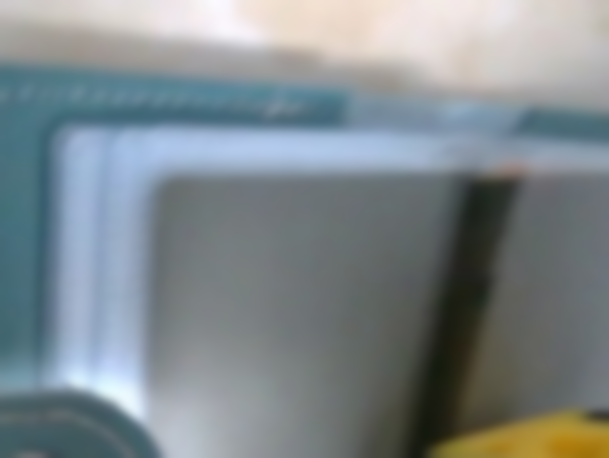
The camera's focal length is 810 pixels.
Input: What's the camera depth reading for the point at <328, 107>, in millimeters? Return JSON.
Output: {"estimate_mm": 131}
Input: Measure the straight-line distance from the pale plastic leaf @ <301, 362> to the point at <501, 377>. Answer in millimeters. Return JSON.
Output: {"estimate_mm": 53}
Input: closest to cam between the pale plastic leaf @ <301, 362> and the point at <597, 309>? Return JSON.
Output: {"estimate": "pale plastic leaf @ <301, 362>"}
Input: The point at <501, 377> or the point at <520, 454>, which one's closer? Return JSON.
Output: {"estimate": "point at <520, 454>"}
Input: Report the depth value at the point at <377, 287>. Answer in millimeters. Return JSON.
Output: {"estimate_mm": 146}
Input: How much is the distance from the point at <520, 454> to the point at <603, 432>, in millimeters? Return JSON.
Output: {"estimate_mm": 18}
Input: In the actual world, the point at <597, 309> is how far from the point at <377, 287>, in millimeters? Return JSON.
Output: {"estimate_mm": 65}
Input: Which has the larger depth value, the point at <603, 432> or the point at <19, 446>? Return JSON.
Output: {"estimate": "point at <603, 432>"}
